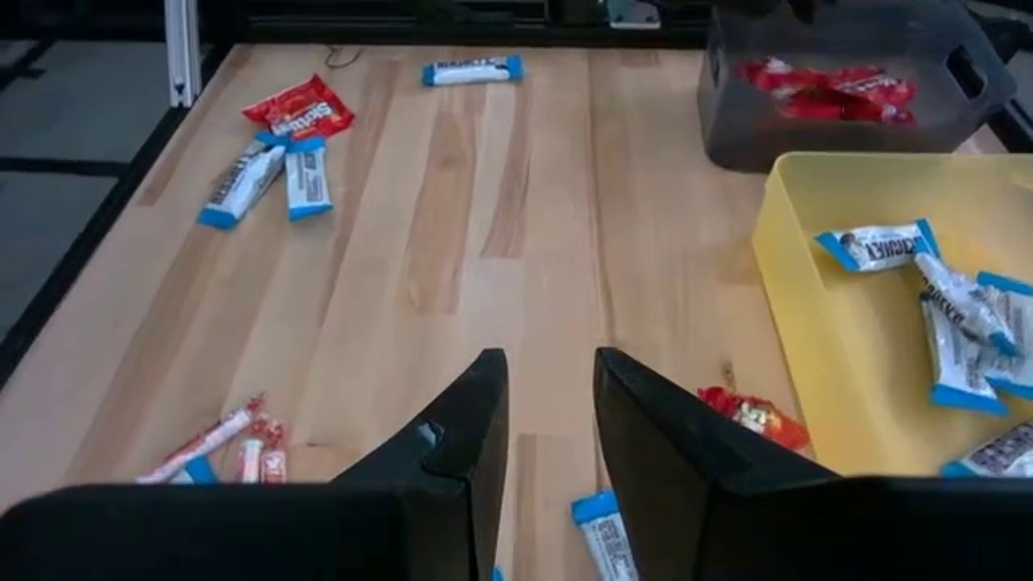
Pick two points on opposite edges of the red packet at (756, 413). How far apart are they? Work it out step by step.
Actual span ≈ 6.1 cm
Endpoints: (706, 388), (807, 439)
Apparent span = sqrt((807 - 706)^2 + (439 - 388)^2) = 113 px
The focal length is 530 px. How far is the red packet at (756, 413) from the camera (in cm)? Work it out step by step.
Depth = focal length * actual span / apparent span = 530 * 6.1 / 113 = 28.6 cm
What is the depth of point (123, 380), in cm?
32.1
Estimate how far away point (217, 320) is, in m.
0.347
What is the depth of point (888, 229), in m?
0.364
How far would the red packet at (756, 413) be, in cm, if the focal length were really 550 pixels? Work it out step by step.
Depth = focal length * actual span / apparent span = 550 * 6.1 / 113 = 29.7 cm
